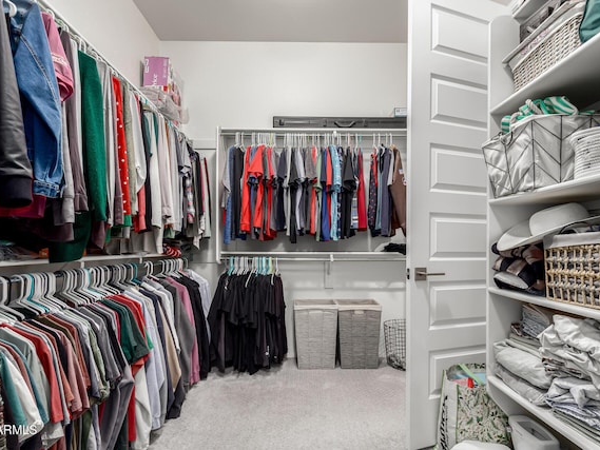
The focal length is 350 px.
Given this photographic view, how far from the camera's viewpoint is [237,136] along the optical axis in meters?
3.07

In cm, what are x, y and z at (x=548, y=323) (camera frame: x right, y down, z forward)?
(86, 34, 120)

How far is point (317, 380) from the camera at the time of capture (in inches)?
102

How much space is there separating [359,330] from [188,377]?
1338mm

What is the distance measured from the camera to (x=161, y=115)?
231 cm

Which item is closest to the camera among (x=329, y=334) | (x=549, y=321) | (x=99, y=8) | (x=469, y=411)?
(x=549, y=321)

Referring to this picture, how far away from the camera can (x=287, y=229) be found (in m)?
2.84

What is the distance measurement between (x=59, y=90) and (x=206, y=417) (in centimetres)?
184

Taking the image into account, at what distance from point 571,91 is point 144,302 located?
6.80 ft

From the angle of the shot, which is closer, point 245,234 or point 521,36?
point 521,36

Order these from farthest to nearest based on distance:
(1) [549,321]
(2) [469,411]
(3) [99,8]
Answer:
1. (3) [99,8]
2. (2) [469,411]
3. (1) [549,321]

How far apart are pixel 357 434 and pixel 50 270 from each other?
1811 millimetres

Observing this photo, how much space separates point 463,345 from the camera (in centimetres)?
179

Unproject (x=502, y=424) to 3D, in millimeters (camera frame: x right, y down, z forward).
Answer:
(851, 838, 1459)

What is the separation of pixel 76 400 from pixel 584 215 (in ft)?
5.91

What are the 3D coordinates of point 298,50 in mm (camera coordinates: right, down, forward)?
(-11, -1650, 3268)

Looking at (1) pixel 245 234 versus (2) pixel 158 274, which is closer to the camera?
(2) pixel 158 274

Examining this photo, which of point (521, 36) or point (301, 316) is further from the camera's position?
point (301, 316)

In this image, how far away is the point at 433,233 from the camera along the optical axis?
1.74 m

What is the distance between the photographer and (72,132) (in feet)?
3.99

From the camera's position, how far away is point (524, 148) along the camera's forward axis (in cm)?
114

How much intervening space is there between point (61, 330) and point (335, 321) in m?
2.01

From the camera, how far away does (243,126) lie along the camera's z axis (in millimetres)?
3212
